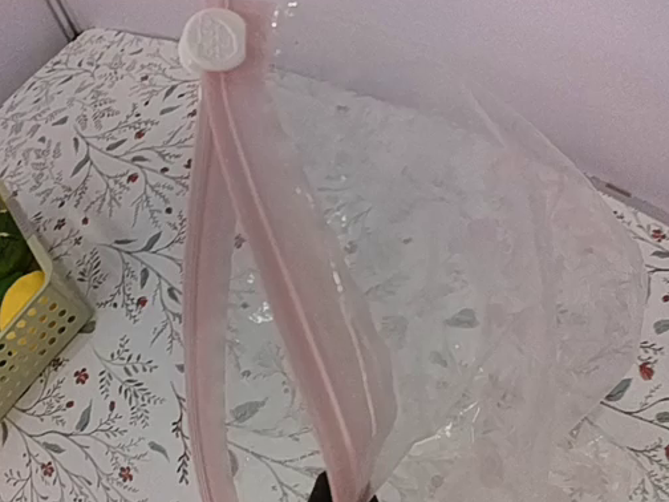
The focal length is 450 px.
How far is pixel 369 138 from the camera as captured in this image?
0.464 meters

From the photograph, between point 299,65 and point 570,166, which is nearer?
point 570,166

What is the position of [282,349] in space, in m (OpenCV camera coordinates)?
(-0.043, 0.081, 0.365)

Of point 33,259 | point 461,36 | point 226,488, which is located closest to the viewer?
point 226,488

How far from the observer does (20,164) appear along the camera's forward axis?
0.550 metres

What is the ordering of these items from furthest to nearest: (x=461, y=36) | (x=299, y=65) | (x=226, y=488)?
(x=299, y=65) > (x=461, y=36) > (x=226, y=488)

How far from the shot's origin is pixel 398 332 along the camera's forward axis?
35.8 cm

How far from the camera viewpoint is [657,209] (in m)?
0.405

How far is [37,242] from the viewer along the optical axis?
35.5cm

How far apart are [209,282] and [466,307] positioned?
231 mm

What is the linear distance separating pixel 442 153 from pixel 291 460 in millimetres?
321

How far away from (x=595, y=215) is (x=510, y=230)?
101mm

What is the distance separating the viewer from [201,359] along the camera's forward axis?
0.372m

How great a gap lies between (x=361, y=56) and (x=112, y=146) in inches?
13.29

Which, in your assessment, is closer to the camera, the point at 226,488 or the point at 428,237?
the point at 226,488

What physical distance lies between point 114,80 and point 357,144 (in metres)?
0.433

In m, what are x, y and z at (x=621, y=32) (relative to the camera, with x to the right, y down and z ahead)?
(0.239, -0.183, 0.294)

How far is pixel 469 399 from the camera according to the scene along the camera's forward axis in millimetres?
328

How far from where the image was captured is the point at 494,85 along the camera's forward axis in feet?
1.361

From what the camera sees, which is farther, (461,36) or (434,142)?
(434,142)

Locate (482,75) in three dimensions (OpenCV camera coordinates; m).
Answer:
(0.147, -0.176, 0.413)

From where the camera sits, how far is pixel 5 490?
1.030ft

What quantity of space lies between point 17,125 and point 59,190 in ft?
0.772
